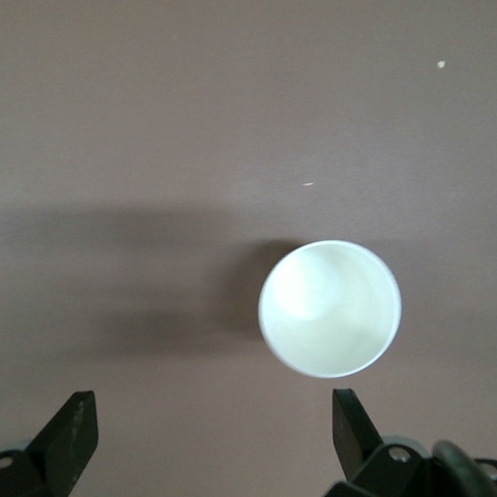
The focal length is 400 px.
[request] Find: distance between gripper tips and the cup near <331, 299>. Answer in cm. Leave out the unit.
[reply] 15.9
